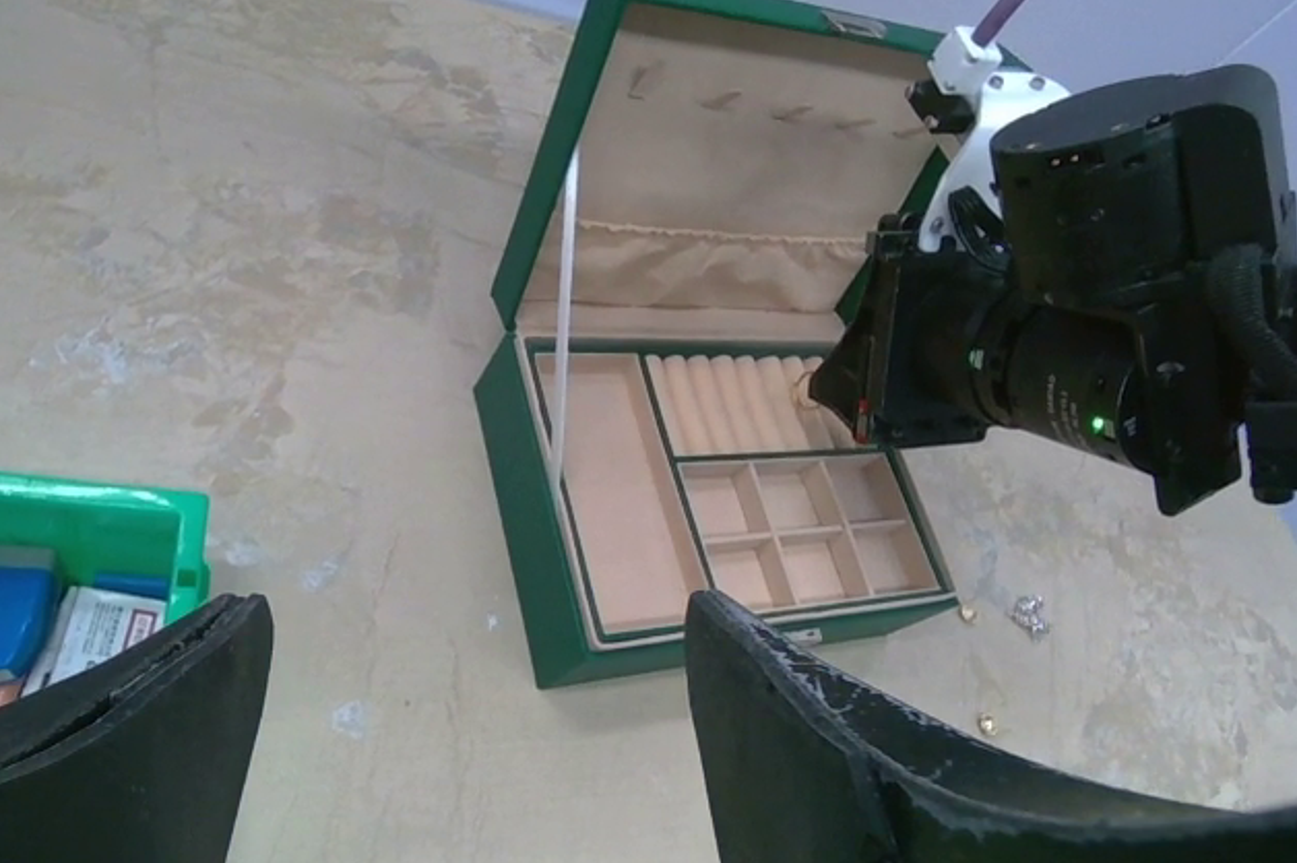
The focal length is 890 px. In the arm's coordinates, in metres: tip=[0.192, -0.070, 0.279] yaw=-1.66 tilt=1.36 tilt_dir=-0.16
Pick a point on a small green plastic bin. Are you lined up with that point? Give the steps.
Small green plastic bin: pixel (25, 506)
Spot straight below the gripper: (291, 823)
Error right in the image ≈ -0.116 m
Error up in the image ≈ 0.093 m
Image right, in the arm's axes = (cos(yaw), sin(yaw)) = (cos(-1.66), sin(-1.66)) = (-0.089, -0.996)
Image up, in the arm's axes = (-sin(yaw), cos(yaw)) = (0.996, -0.089)
Move = error right × image right + error up × image up = -0.116 × (-0.089, -0.996) + 0.093 × (0.996, -0.089) = (0.103, 0.107) m
Goal = tip + move = (0.192, -0.070) + (0.103, 0.107) = (0.295, 0.037) m
Distance to move = √(0.103² + 0.107²) = 0.149 m
Lined up (within 0.02 m)? 0.149 ≥ 0.02, so no
